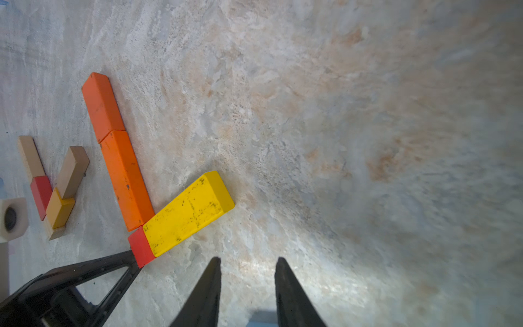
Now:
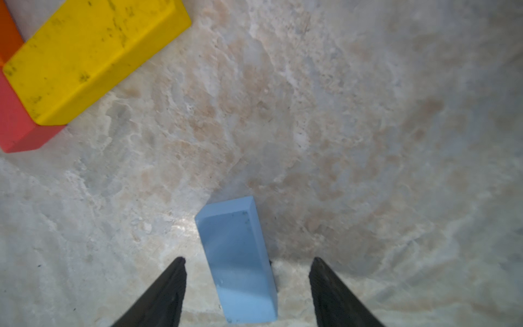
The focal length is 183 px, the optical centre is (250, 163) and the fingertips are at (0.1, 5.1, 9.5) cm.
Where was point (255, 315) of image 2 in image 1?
out of view
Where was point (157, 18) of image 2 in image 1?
[214, 216]
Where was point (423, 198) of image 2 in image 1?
out of view
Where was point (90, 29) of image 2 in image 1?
[182, 216]
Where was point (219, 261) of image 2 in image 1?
out of view
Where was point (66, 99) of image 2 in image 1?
[169, 248]
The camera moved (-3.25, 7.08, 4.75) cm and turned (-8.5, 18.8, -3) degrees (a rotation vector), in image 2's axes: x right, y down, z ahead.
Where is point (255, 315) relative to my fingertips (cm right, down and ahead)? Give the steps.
In image 1: out of view, so can't triangulate
Estimated depth ≈ 9.7 cm
Right of the camera ≈ 0.3 cm
Down from the camera ≈ 7.5 cm
From the fingertips = (right, down, depth) - fingertips = (0.3, 7.5, 9.7) - (0.1, 5.1, 9.5) = (0.2, 2.4, 0.2) cm
Would the fingertips close on that exact spot? no
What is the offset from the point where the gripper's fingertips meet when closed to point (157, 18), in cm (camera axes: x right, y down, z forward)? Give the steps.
In image 1: (214, 216)
Lens distortion: small, but non-square pixels can throw off triangulation
Estimated depth ≈ 7.5 cm
Right of the camera ≈ -3.8 cm
Down from the camera ≈ -5.6 cm
From the fingertips = (right, down, depth) - fingertips = (-3.8, -5.6, 7.5) - (0.1, 5.1, 9.5) = (-3.9, -10.7, -2.0) cm
Would the fingertips close on that exact spot? no
